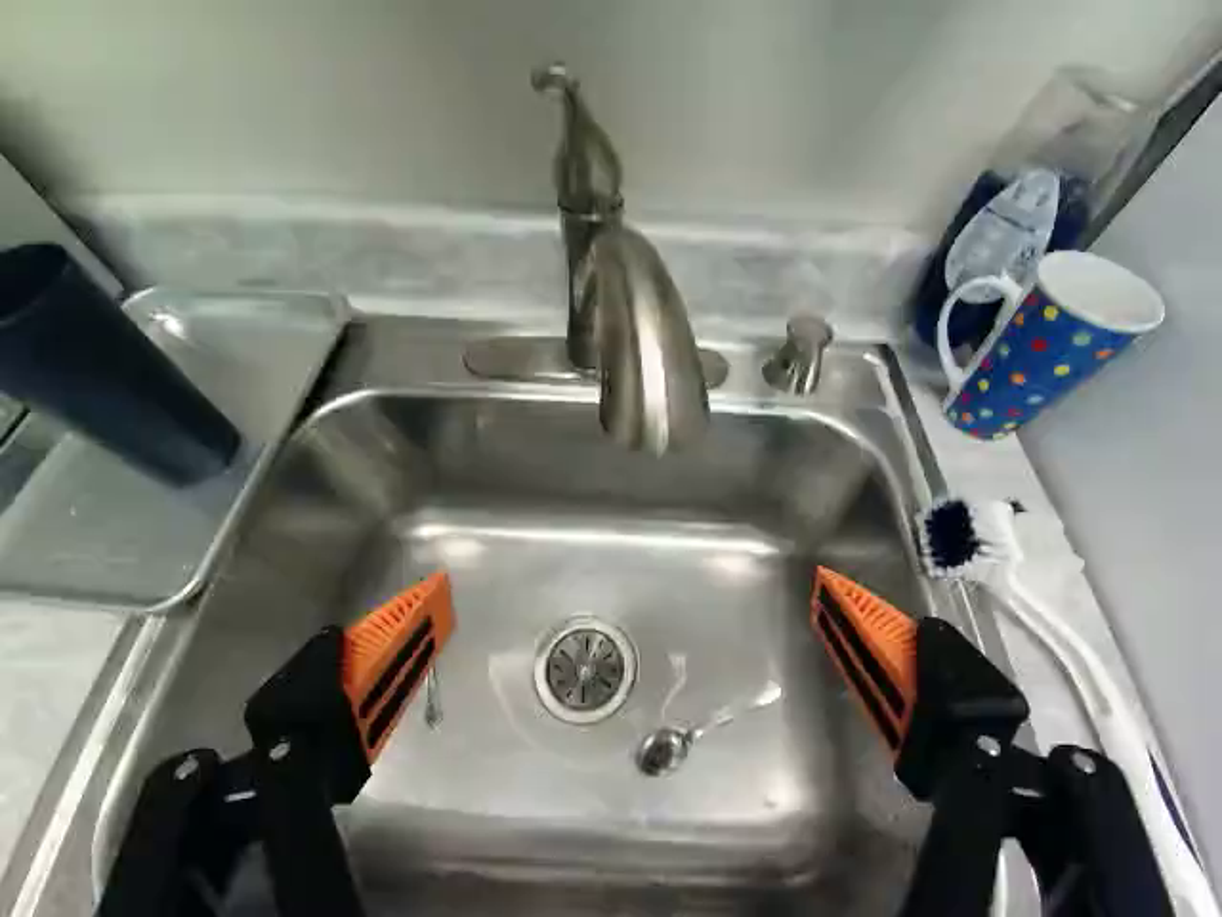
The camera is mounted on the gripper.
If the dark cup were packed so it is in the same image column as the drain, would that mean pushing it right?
yes
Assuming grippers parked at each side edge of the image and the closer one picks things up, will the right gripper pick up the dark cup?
no
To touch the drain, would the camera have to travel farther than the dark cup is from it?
yes
